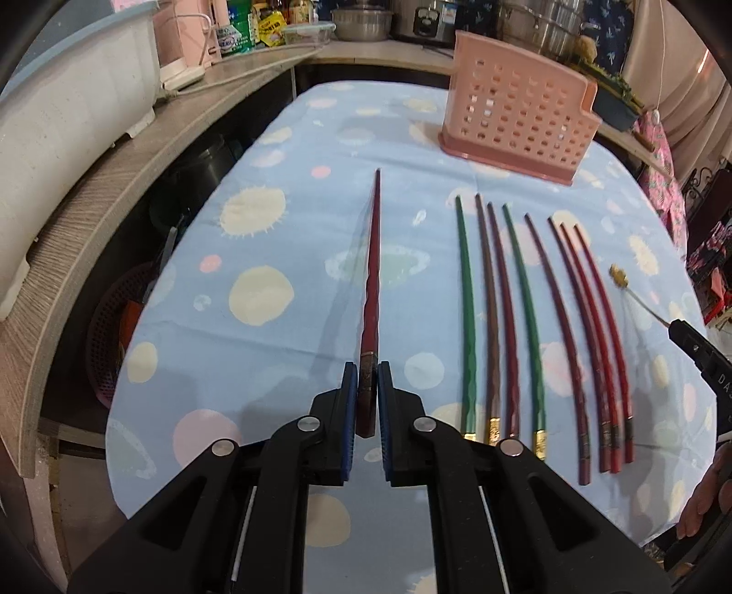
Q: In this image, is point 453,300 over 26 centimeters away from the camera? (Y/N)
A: N
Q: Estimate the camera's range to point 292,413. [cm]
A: The depth is 14.8 centimeters.
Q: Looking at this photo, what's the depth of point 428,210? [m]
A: It's roughly 0.231 meters from the lens.
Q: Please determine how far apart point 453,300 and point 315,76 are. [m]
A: Approximately 0.660 meters.
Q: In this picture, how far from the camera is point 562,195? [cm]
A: About 26.1 centimeters.
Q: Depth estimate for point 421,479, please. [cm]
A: Looks like 6.0 centimeters.
